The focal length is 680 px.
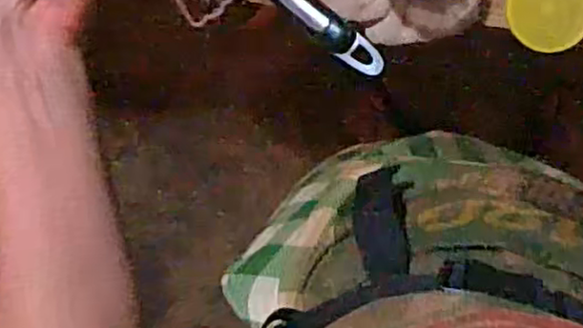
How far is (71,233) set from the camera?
0.386m

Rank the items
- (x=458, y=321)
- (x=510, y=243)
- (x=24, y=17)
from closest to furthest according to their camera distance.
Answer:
(x=458, y=321) < (x=24, y=17) < (x=510, y=243)

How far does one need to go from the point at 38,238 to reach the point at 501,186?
11.69 inches

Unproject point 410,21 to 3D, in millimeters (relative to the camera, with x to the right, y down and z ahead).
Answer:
(99, -119, 555)

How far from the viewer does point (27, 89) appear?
0.369 meters

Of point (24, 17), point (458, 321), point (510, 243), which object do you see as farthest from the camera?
point (510, 243)

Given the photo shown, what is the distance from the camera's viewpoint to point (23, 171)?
37.5 centimetres

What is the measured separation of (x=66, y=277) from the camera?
387 millimetres

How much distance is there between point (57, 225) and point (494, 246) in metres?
0.243

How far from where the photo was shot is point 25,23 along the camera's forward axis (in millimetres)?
366

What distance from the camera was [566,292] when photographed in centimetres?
38.5

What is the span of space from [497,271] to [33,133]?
10.31 inches

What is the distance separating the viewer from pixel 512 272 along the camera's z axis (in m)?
0.392

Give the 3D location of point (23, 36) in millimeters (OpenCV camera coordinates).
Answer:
(-132, -65, 365)

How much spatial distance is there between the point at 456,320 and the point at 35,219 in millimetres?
222

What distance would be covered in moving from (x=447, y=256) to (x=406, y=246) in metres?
0.028

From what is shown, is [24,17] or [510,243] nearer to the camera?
[24,17]

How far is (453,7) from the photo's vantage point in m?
0.542

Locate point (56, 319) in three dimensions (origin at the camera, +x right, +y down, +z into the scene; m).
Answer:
(-0.118, 0.079, 0.387)

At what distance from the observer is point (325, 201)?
50.9 cm

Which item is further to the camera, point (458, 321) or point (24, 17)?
point (24, 17)

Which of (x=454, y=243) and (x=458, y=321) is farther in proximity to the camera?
(x=454, y=243)

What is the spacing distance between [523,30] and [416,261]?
0.235 meters
